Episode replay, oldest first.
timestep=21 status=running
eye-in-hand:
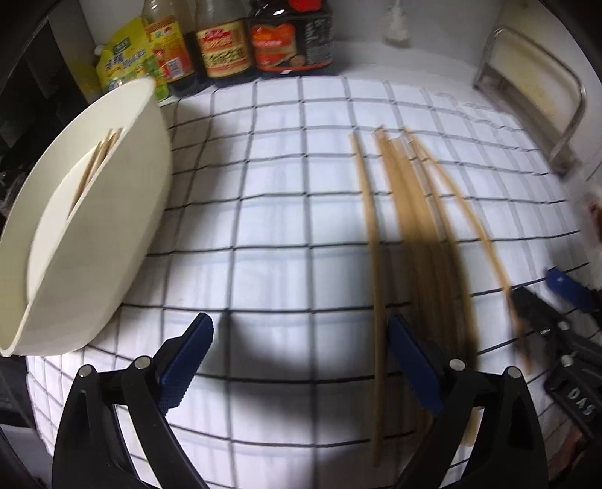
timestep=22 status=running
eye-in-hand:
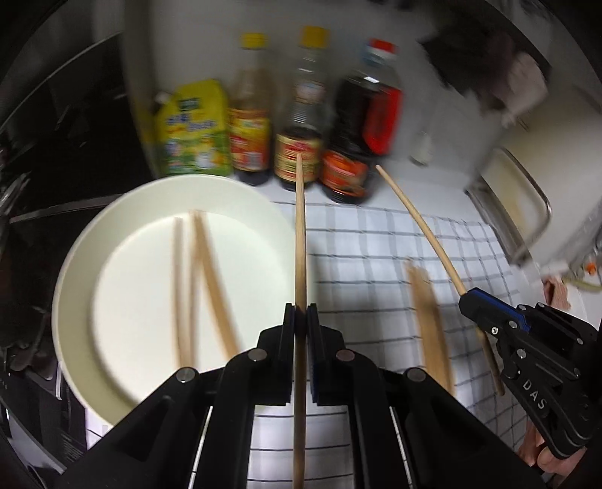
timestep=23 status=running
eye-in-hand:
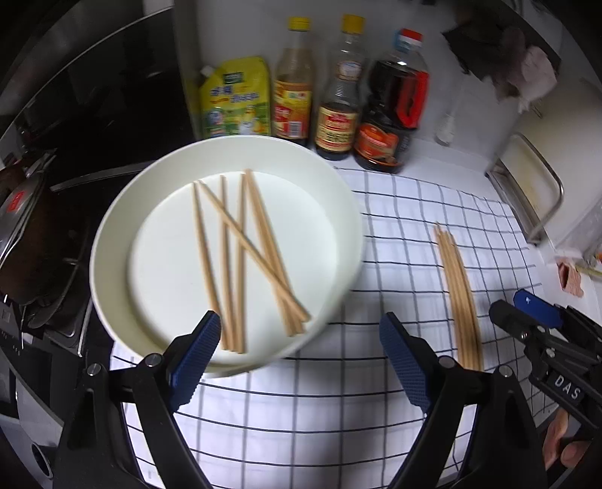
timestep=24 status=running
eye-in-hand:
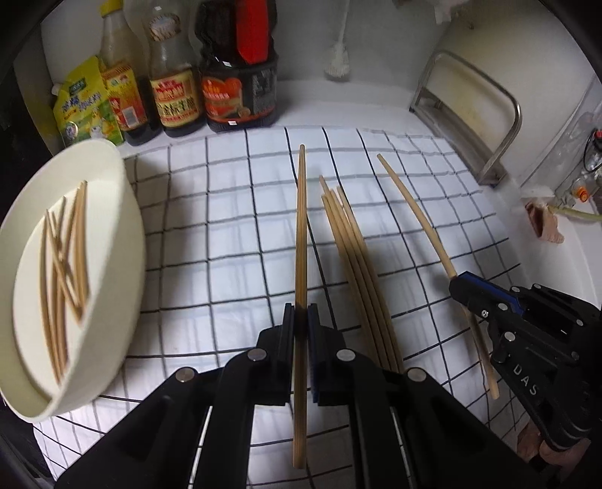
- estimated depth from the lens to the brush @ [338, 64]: 27.0 centimeters
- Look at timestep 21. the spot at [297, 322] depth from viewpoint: 12.1 centimeters
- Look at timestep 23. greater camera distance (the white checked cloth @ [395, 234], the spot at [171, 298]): the white checked cloth @ [395, 234]
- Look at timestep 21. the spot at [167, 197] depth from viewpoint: 16.4 centimeters
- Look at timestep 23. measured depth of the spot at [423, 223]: 31.6 centimeters
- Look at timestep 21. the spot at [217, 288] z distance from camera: 13.1 centimeters
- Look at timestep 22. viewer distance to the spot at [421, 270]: 30.2 centimeters
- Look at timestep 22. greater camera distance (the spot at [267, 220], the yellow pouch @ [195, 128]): the yellow pouch @ [195, 128]
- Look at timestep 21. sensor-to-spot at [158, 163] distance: 12.6 centimeters
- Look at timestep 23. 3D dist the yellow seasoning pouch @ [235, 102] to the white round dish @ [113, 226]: 28.7 centimeters
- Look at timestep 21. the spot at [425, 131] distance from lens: 17.7 centimeters
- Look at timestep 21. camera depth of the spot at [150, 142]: 10.9 centimeters
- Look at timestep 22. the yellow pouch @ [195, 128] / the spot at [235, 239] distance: 21.1 centimeters
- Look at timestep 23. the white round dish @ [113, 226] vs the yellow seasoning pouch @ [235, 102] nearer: the white round dish
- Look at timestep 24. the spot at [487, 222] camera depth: 22.9 centimeters
